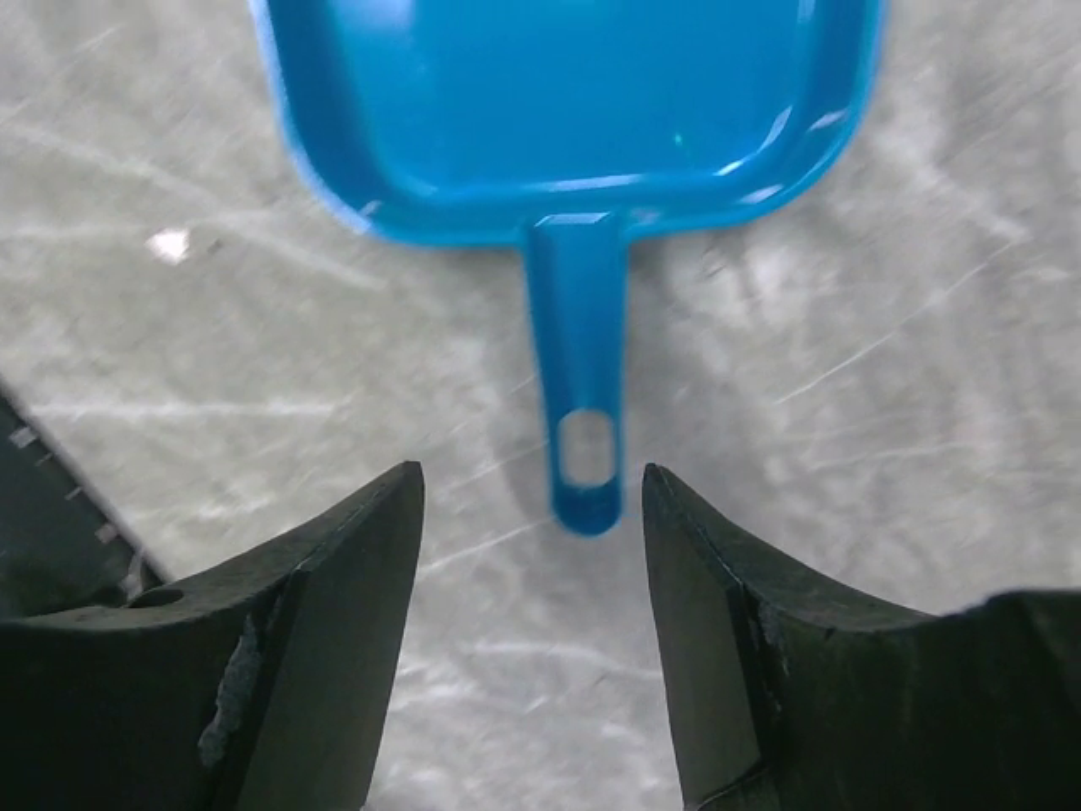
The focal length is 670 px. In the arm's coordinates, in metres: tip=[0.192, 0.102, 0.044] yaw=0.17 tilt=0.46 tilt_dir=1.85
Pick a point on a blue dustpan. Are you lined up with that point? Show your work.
Blue dustpan: at (564, 130)
Spot straight below the gripper: (541, 420)
Error right in the image ≈ 0.006 m
Error up in the image ≈ 0.073 m
Image right, in the arm's axes = (cos(yaw), sin(yaw)) = (cos(0.17), sin(0.17)) = (0.986, 0.169)
Image up, in the arm's axes = (-sin(yaw), cos(yaw)) = (-0.169, 0.986)
Move = error right · image right + error up · image up = 0.006 · (0.986, 0.169) + 0.073 · (-0.169, 0.986) = (-0.006, 0.073) m
Target = tip + move = (0.192, 0.102) + (-0.006, 0.073) = (0.186, 0.175) m
Length of the move = √((-0.006)² + 0.073²) = 0.073 m
Lined up (within 0.02 m)? 0.073 ≥ 0.02, so no
